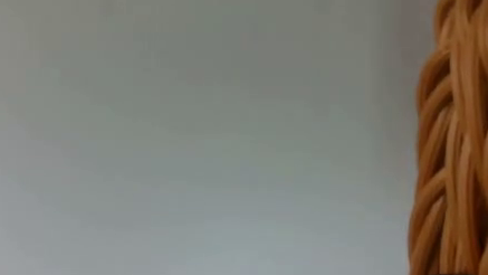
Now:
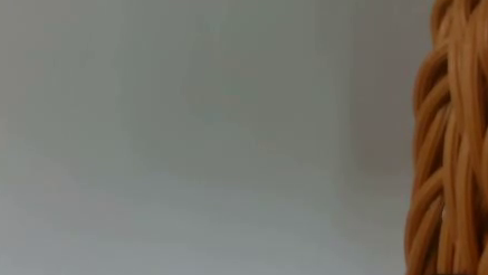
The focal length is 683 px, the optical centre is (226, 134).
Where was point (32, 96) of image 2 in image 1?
[57, 265]
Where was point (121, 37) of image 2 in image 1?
[127, 207]
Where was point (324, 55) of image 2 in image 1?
[309, 197]
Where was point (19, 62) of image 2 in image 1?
[44, 239]
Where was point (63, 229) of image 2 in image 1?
out of view
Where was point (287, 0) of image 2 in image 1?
[272, 156]
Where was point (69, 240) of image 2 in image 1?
out of view
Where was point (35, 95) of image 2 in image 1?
[58, 264]
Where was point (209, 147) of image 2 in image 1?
out of view
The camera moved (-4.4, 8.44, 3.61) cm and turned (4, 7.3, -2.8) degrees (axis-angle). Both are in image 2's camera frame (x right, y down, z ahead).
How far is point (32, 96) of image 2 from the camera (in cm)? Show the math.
Match in image 1: (57, 265)
Lens distortion: small
Without the rotation = (57, 265) rotated by (-4, -7.3, 2.8) degrees = (-50, 311)
Parallax in y = 311 - 96 = 215 px
Pixels from centre = 311 - 134 = 177 px
Depth = (focal length * move down - pixels from centre * move ahead) / parallax = (683 * 8.44 - 177 * 3.61) / 215 = (5764.52 - 638.97) / 215 = 5125.55 / 215 = 23.8 cm
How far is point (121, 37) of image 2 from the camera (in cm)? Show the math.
Match in image 1: (127, 207)
Lens distortion: small
Without the rotation = (127, 207) rotated by (-4, -7.3, 2.8) degrees = (30, 251)
Parallax in y = 251 - 37 = 214 px
Pixels from centre = 251 - 134 = 117 px
Depth = (focal length * move down - pixels from centre * move ahead) / parallax = (683 * 8.44 - 117 * 3.61) / 214 = (5764.52 - 422.37) / 214 = 5342.15 / 214 = 25.0 cm
